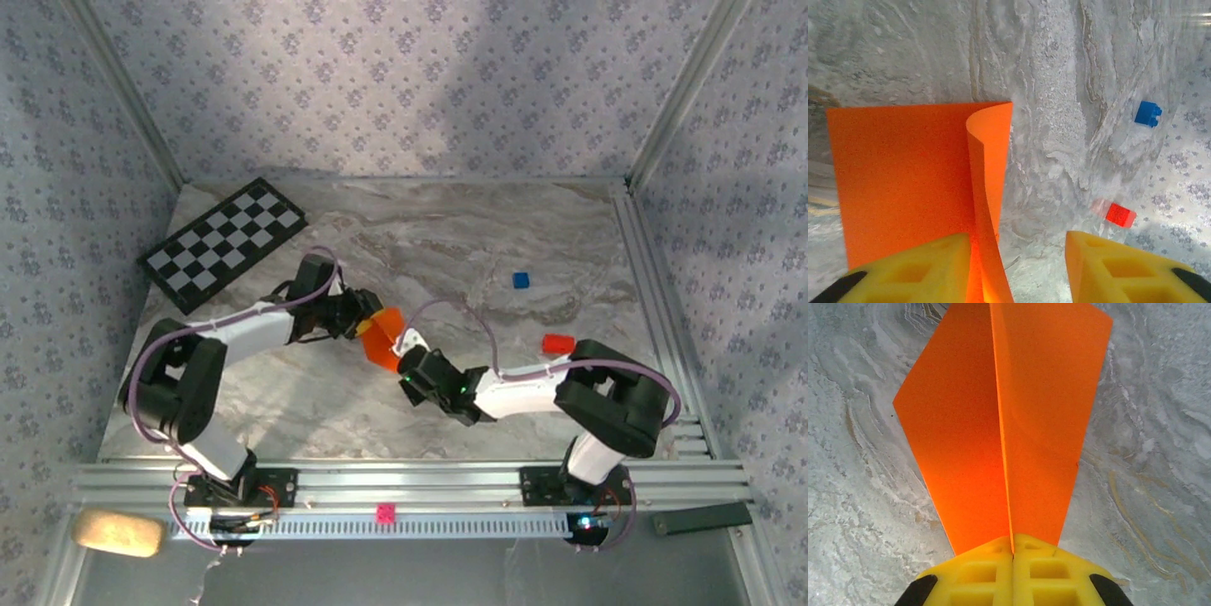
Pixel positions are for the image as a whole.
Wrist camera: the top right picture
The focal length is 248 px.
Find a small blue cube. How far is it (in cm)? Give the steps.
Pixel: (1148, 114)
Edges: (1145, 125), (1153, 102)
Size in the image = √((1153 − 1145)² + (125 − 102)²) = 24 px
Real size ≈ 3.3 cm
Depth = focal length × real size ÷ size in the image = 248 × 3.3 ÷ 24 = 34.1 cm
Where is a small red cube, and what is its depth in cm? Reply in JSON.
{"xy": [1114, 213], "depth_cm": 39.7}
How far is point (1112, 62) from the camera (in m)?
0.25
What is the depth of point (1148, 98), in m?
0.38
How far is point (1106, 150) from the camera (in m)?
0.31
